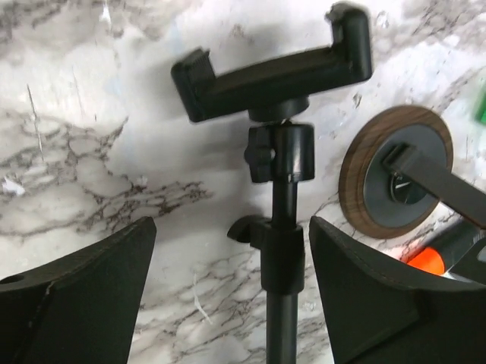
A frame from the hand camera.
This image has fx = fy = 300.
[INFO] fingertips to the brown disc along approach axis: 6.8 centimetres
[INFO] fingertip-to-brown disc lateral offset: 9.9 centimetres to the right
